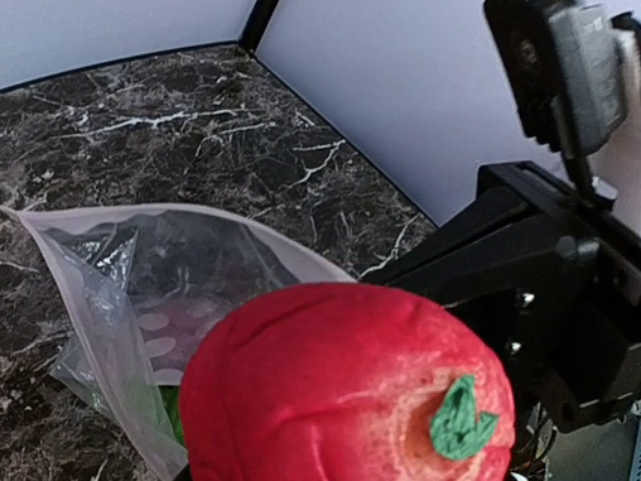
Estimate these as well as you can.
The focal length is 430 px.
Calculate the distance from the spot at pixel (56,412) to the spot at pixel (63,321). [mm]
About 85 mm.

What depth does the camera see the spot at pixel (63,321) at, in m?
About 0.341 m.

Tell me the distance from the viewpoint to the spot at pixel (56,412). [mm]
About 293 mm.

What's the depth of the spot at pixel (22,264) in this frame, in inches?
About 13.7 in.

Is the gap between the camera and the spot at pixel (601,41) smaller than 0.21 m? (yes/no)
Yes.

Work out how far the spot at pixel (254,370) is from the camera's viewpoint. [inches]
About 2.4 in.

